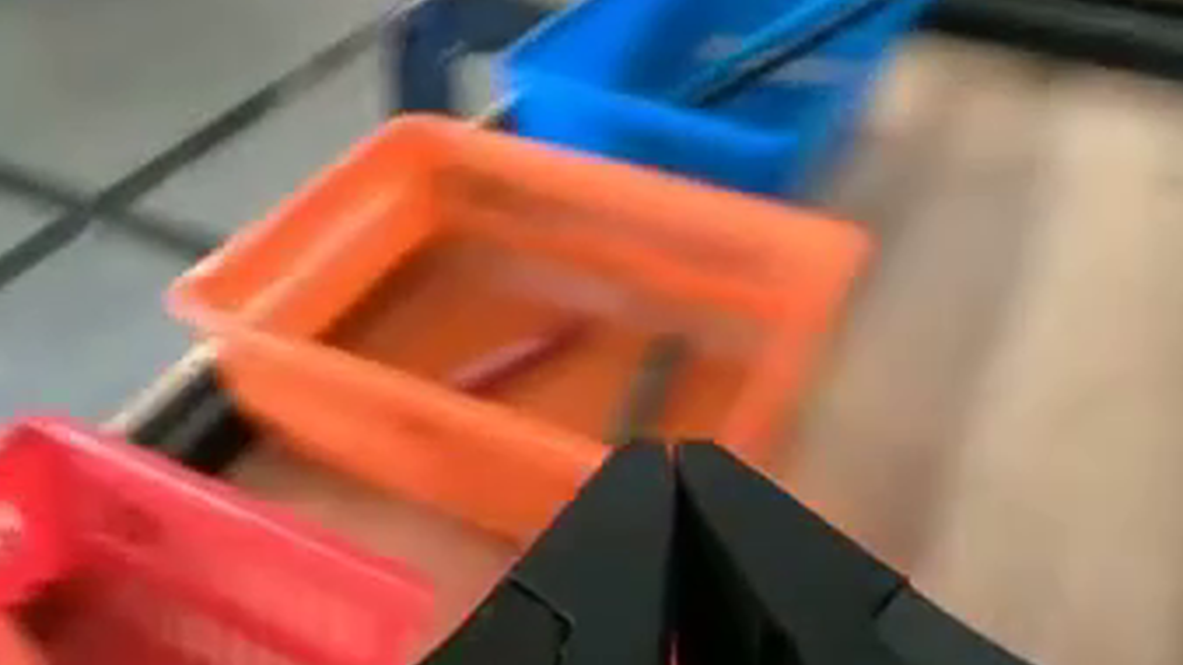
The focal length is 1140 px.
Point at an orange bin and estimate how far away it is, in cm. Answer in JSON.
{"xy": [453, 295], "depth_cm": 37.2}
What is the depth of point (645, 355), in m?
0.351
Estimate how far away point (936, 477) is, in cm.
31.5
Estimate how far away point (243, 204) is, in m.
1.984
